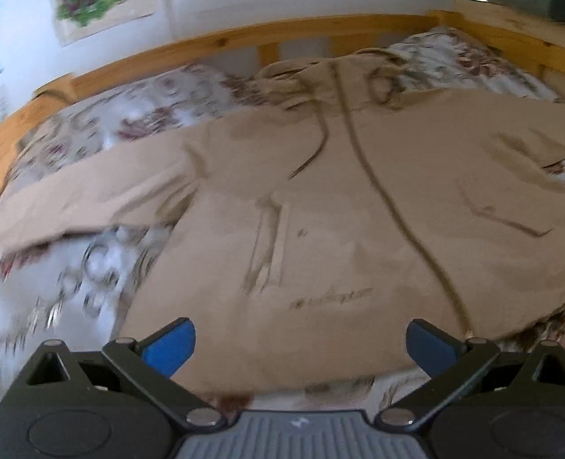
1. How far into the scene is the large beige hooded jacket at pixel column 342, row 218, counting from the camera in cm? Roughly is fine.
39
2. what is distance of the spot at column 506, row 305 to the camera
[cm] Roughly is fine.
24
